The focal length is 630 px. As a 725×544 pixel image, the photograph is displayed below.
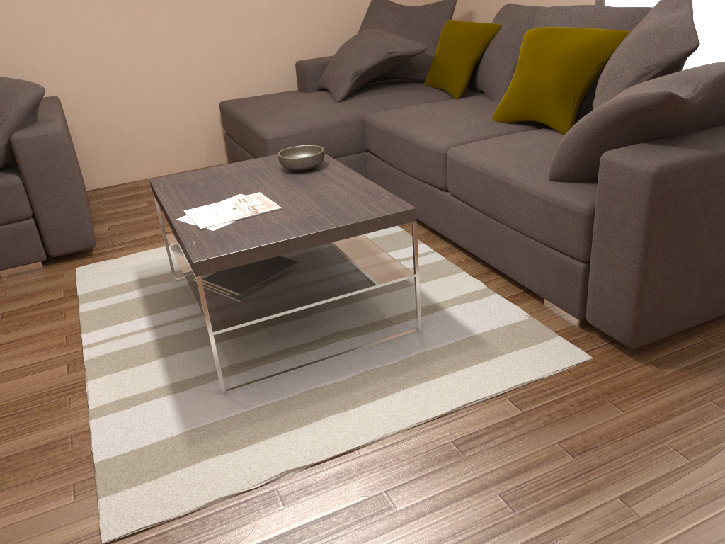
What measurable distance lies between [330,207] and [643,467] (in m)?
1.41

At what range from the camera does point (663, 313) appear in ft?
7.51

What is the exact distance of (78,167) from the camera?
4.22 meters

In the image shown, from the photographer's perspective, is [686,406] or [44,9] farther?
[44,9]

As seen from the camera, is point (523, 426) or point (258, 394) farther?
point (258, 394)

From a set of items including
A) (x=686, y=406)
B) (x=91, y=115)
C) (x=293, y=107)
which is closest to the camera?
(x=686, y=406)

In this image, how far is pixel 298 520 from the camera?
181 centimetres

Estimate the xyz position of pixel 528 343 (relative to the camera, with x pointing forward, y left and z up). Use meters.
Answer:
(2.50, -0.66, -0.29)

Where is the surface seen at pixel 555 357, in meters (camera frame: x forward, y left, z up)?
(2.40, -0.74, -0.33)

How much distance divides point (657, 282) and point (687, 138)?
53 centimetres

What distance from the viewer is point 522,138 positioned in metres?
3.13

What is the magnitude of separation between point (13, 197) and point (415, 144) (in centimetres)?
217

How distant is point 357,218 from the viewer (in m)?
2.35

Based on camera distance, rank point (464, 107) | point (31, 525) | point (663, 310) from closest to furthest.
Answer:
1. point (31, 525)
2. point (663, 310)
3. point (464, 107)

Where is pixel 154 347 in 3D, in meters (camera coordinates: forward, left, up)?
(2.70, 0.89, -0.32)

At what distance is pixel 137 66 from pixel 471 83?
8.08ft

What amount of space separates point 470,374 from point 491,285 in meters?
0.73

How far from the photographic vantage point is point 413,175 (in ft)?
11.6

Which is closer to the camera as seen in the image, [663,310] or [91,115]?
[663,310]

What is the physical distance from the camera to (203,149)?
5.12 meters

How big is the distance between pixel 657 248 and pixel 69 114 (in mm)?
4154

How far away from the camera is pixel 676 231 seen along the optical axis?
215 cm

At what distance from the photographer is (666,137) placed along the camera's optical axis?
228 centimetres
